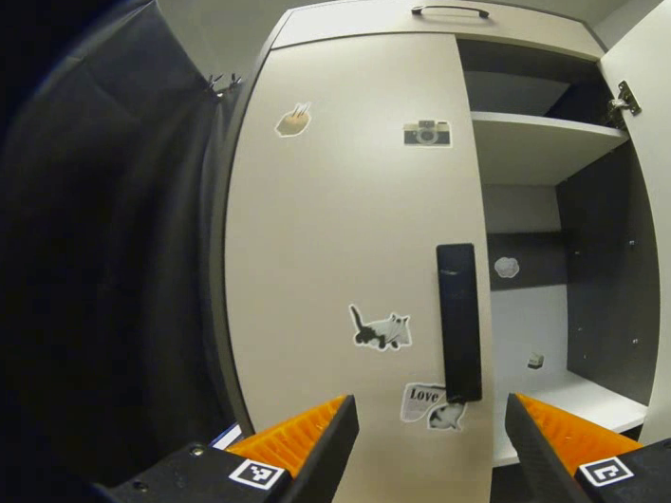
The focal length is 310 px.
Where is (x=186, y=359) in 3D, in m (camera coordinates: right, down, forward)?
(-0.406, 0.292, 0.672)

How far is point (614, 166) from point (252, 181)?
1.508 ft

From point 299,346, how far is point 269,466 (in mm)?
185

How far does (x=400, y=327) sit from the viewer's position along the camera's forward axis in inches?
9.31

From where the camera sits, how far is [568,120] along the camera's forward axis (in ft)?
1.20

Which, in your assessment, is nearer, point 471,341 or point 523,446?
point 523,446

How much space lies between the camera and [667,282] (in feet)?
0.58

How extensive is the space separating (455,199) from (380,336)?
5.72 inches

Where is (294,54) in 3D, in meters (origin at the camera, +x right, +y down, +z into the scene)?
(-0.076, -0.277, 0.308)

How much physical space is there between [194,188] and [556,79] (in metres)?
0.89

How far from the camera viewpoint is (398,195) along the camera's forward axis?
0.25 m

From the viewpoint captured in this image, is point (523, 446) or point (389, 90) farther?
point (389, 90)

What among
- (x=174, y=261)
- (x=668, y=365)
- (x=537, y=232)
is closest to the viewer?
(x=668, y=365)

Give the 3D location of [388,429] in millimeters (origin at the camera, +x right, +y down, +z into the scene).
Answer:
(36, 183, 231)

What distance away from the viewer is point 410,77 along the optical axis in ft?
0.87

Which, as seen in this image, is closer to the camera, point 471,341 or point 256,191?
point 471,341

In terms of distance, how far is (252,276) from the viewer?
10.67 inches

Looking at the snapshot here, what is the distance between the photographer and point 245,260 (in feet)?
0.90

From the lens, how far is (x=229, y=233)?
28.2cm

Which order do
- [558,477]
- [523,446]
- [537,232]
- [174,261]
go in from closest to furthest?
[558,477]
[523,446]
[537,232]
[174,261]

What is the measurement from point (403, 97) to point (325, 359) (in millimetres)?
289

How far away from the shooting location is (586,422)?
0.232ft

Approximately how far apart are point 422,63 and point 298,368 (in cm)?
37.2
